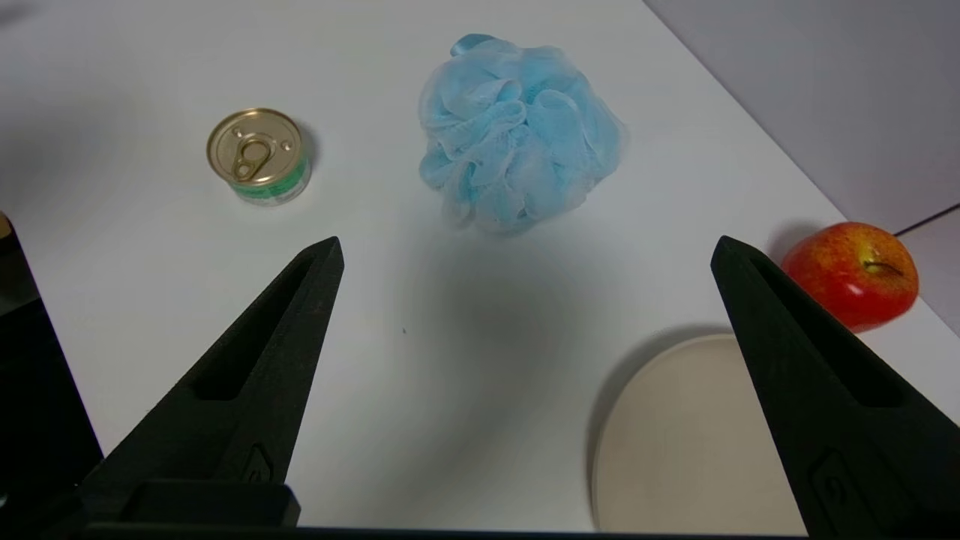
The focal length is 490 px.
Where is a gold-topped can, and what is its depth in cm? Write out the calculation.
Location: (258, 158)
Edges: (230, 186), (295, 124)
Span in the image = √((295 - 230)² + (186 - 124)²) = 90 px
Physical span ≈ 6.4 cm
Depth = focal length × physical span / span in the image = 490 × 6.4 / 90 = 34.8 cm
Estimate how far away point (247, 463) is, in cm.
7.5
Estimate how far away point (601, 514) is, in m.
0.31
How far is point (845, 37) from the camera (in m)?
0.38
